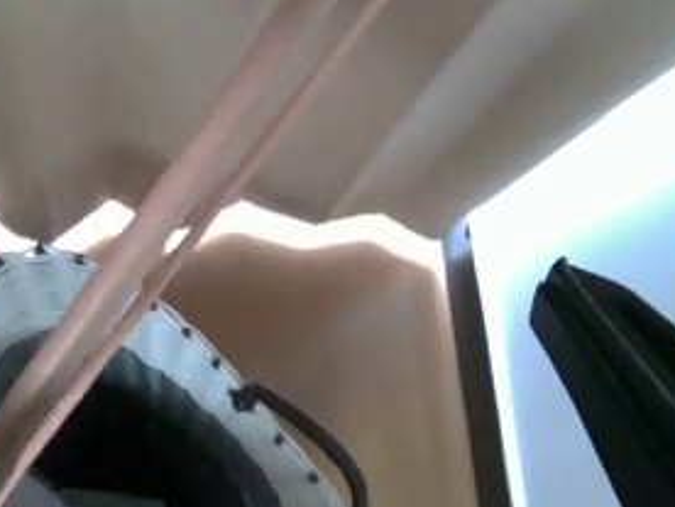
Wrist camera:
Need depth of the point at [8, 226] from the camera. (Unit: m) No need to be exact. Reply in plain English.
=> Approximately 0.90 metres.
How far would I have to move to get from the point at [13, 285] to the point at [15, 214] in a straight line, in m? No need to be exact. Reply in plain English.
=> Roughly 0.38 metres.
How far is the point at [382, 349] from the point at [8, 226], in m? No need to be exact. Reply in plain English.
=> ~0.51 metres
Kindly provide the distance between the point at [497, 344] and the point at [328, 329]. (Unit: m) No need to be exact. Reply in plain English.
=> I'd say 0.21 metres.
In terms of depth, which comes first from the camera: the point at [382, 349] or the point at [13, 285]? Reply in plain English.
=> The point at [13, 285], I think.
